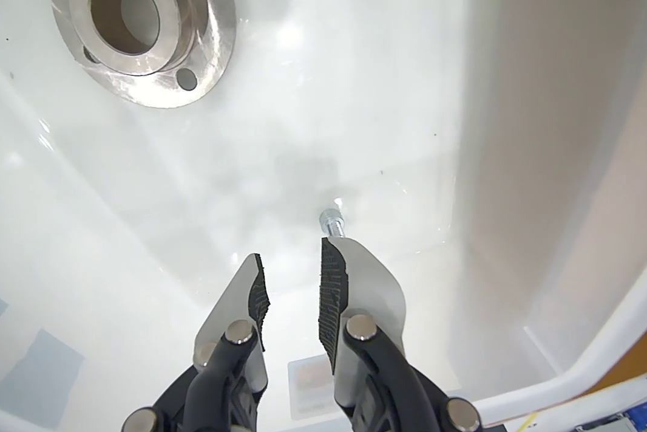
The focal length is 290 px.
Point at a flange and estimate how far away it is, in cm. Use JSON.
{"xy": [149, 24], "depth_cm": 8.6}
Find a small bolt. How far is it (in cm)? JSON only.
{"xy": [138, 426], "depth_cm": 6.7}
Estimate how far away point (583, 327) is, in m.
0.097
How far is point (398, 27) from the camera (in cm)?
10.4
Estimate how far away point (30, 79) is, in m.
0.100
